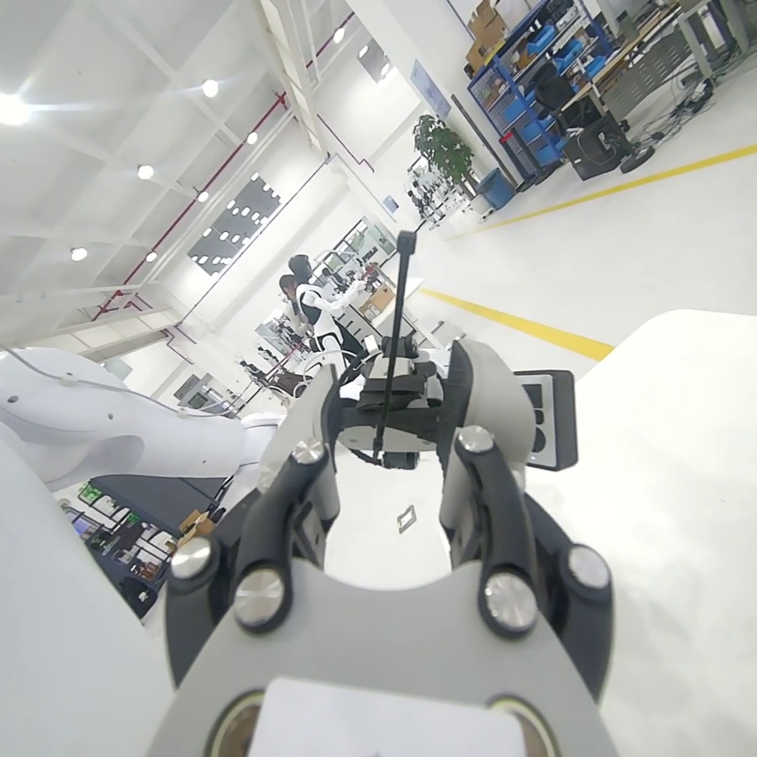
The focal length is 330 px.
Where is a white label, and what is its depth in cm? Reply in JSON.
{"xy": [360, 728], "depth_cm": 4.6}
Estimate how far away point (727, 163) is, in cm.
194.2
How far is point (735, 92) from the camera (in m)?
2.458
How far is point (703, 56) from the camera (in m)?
2.731
